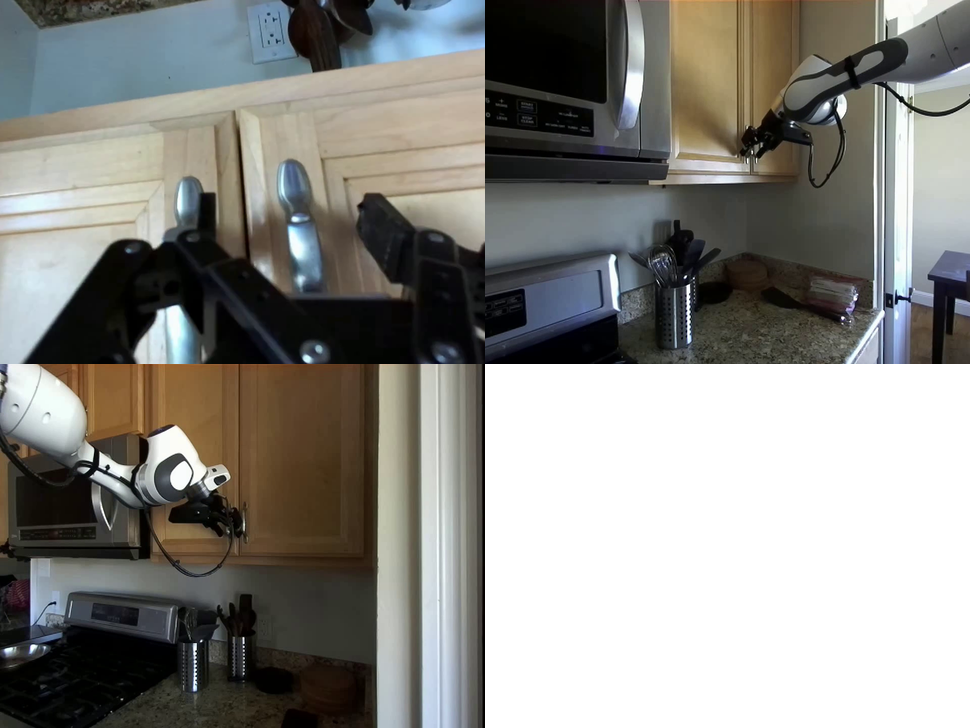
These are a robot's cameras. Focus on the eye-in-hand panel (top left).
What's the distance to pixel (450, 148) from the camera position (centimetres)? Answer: I'd say 17.9 centimetres.
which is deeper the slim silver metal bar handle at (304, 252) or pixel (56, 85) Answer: Pixel (56, 85) is the farther one.
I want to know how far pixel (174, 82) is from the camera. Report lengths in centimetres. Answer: About 59.7 centimetres from the camera.
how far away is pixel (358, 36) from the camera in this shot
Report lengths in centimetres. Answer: Roughly 58.0 centimetres.
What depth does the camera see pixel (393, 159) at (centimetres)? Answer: Roughly 17.8 centimetres.
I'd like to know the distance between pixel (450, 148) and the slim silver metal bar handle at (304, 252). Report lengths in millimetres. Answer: Estimated: 90 millimetres.
